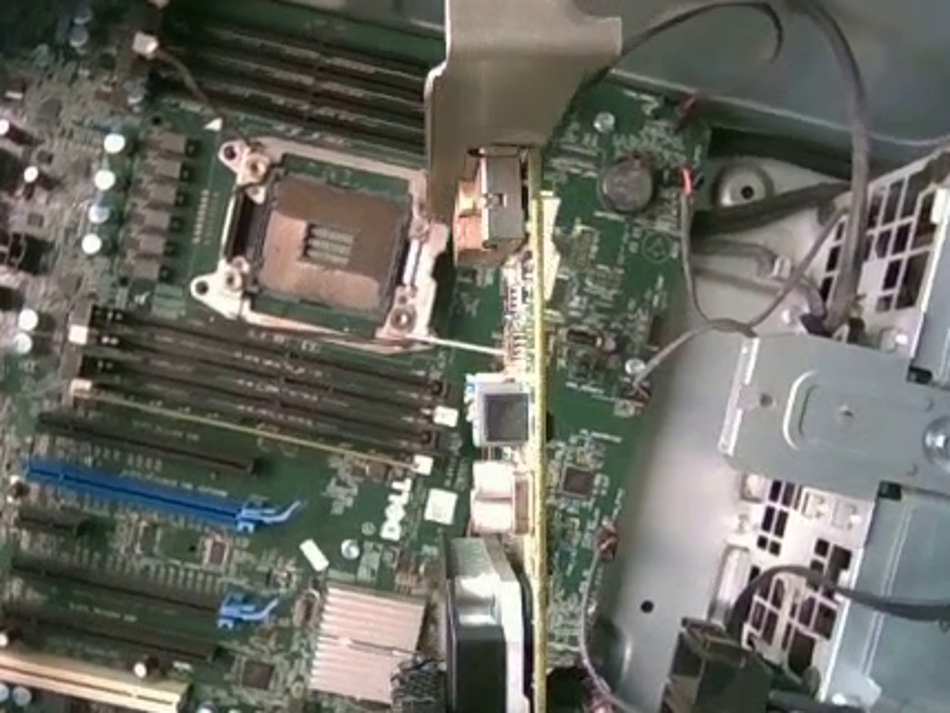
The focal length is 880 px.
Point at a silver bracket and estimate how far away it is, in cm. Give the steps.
Location: (829, 416)
Edge pixels: (841, 494), (875, 351)
Size in pixels = sqrt((875 - 841)^2 + (494 - 351)^2) = 147 px
True size: about 4.8 cm
Depth = focal length * true size / size in pixels = 880 * 4.8 / 147 = 28.7 cm
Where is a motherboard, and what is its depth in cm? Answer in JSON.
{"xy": [240, 412], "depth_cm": 36.1}
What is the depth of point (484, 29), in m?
0.116
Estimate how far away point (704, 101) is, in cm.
35.3
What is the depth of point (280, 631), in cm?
36.9
